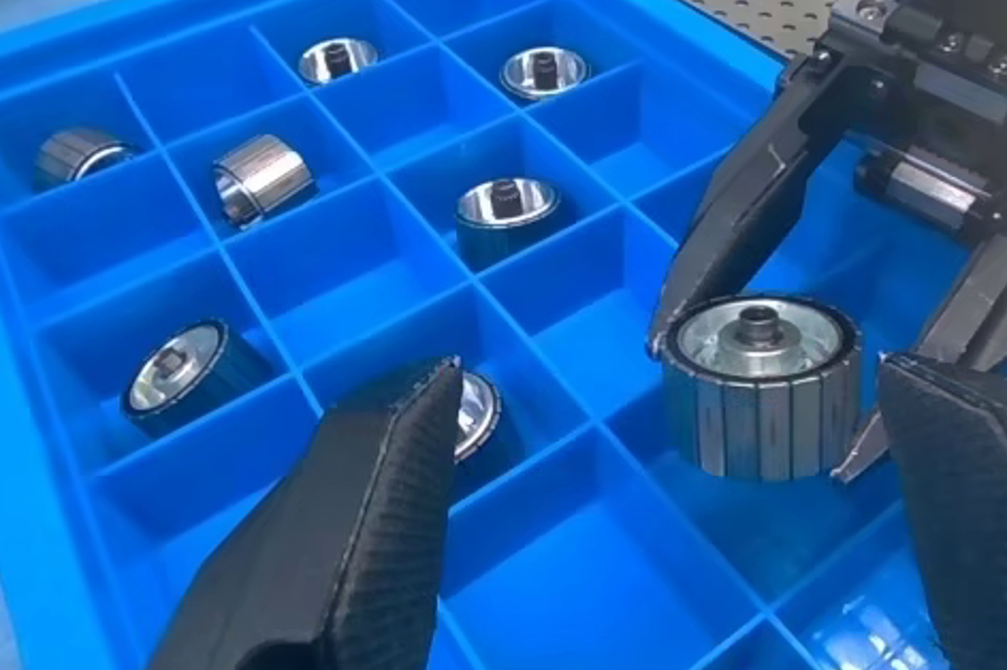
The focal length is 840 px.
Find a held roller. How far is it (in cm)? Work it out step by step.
Pixel: (758, 385)
Opposite edges: (668, 388), (860, 388)
Size in the image = 860 − 668 = 192 px
True size ≈ 3.4 cm
Distance from the camera = focal length × true size ÷ size in the image = 840 × 3.4 ÷ 192 = 14.9 cm
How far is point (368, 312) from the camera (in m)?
0.26
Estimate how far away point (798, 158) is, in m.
0.18
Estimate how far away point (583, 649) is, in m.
0.19
